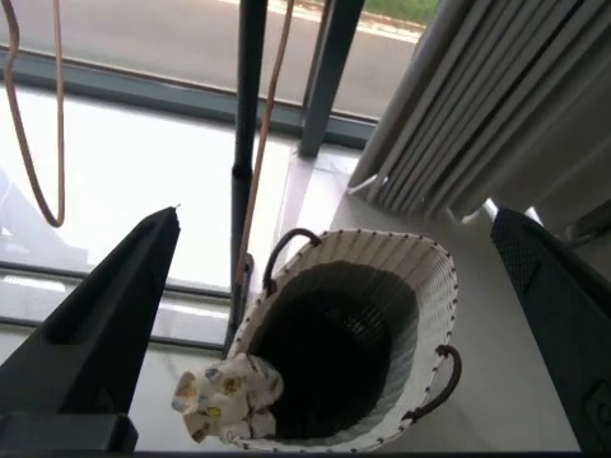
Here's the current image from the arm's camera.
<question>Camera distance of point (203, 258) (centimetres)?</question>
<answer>117.3</answer>
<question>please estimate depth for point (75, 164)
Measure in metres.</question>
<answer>1.207</answer>
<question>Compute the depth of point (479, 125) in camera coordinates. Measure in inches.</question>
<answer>40.0</answer>
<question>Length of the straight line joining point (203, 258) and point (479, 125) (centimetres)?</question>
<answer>81.7</answer>
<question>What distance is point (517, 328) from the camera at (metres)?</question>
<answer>1.282</answer>
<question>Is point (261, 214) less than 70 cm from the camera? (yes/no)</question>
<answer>No</answer>
